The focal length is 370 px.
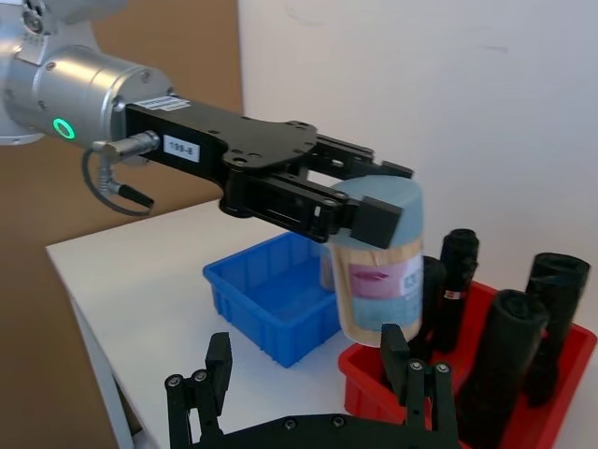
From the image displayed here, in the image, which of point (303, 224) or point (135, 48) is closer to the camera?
point (303, 224)

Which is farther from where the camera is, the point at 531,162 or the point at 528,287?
the point at 531,162

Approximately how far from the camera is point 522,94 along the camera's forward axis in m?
0.465

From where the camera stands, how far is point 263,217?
0.525 feet

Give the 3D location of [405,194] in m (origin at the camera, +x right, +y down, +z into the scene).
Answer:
(0.051, -0.015, 0.173)

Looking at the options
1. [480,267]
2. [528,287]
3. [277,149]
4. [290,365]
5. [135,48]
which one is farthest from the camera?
[135,48]

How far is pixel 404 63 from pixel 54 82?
513mm

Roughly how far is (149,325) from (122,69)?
40.3 centimetres

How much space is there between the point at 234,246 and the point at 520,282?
474 millimetres

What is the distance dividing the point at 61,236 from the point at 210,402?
710 millimetres

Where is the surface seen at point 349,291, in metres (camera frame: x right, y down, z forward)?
(0.027, 0.034, 0.188)

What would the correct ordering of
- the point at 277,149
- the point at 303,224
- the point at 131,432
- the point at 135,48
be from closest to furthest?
the point at 303,224
the point at 277,149
the point at 135,48
the point at 131,432

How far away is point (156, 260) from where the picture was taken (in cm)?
65.1

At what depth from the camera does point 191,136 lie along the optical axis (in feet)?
0.591

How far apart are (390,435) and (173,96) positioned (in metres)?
0.203

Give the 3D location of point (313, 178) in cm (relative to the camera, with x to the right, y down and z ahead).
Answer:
(3.4, -10.0, 78.8)

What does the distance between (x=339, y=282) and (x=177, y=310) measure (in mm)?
407

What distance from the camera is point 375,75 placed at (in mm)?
615

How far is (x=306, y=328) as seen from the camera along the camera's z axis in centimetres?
43.2

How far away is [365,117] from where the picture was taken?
652 mm

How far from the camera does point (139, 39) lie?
706 mm

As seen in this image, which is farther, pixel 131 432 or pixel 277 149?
pixel 131 432

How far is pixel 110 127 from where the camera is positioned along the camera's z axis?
188 millimetres
